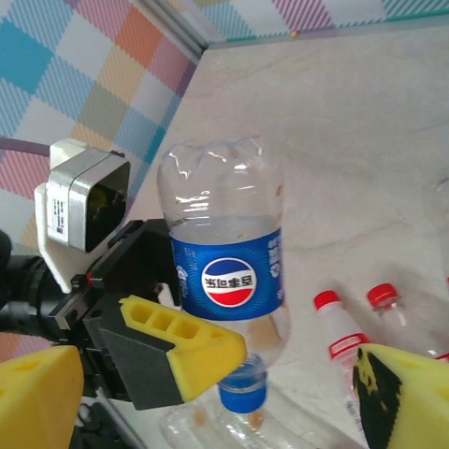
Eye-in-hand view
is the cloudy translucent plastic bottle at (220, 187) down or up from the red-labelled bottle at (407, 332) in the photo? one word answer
up
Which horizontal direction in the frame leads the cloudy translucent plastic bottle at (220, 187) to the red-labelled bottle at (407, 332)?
right
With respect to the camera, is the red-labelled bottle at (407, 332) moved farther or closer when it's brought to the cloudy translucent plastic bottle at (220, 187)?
closer
